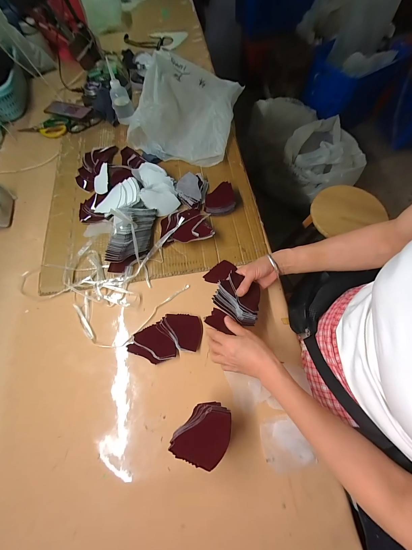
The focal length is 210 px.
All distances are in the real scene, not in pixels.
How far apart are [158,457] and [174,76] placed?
1119 millimetres

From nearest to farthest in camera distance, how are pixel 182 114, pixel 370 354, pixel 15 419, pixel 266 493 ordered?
pixel 370 354 < pixel 266 493 < pixel 15 419 < pixel 182 114

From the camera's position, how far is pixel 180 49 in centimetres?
101.4

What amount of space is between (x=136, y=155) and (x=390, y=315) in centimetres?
77.9

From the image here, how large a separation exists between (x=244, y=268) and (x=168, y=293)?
203mm

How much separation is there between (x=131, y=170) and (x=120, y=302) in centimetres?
39.5

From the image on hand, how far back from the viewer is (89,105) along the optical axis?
844 millimetres

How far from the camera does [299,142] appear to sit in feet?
4.750

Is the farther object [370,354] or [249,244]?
[249,244]

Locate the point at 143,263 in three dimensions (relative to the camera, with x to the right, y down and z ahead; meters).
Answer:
(-0.162, -0.029, 0.554)

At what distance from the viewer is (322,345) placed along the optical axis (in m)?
0.379

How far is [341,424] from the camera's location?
294 millimetres

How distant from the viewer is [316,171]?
142.7cm

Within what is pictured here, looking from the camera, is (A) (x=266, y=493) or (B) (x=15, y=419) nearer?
(A) (x=266, y=493)

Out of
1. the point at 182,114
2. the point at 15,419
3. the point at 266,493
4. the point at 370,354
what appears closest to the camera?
the point at 370,354

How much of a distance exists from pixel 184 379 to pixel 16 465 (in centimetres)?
35.9

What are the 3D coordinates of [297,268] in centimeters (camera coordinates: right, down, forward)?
(19.5, -1.5, 45.7)

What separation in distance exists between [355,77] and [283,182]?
0.922 meters

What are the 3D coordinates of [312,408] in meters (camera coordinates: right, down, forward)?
(0.152, 0.190, 0.306)

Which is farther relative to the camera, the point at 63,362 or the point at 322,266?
the point at 63,362

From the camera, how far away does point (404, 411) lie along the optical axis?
20.8 centimetres

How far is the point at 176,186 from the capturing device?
616mm

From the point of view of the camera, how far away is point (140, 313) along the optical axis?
52.5 cm
